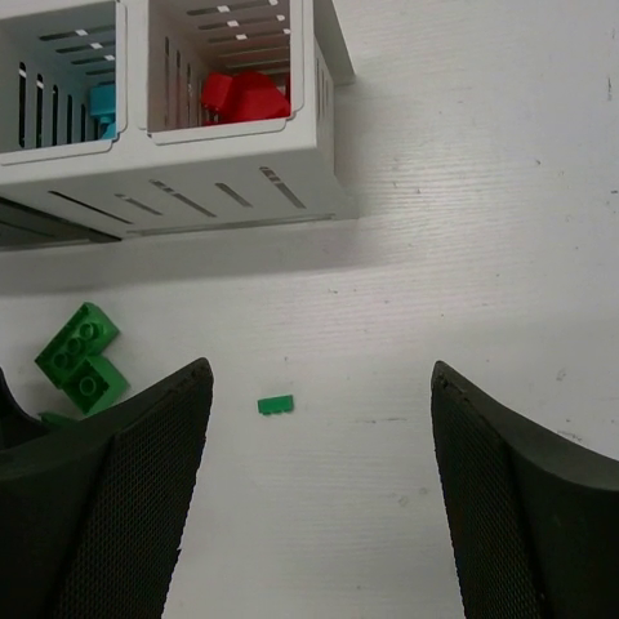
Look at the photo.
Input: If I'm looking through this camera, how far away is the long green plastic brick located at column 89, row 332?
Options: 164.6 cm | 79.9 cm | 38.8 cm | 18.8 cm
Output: 38.8 cm
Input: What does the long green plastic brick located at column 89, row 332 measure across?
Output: 3.0 cm
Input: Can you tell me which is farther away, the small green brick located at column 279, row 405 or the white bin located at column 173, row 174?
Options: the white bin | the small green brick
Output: the small green brick
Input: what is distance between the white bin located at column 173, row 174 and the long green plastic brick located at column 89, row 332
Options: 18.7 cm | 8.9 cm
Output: 18.7 cm
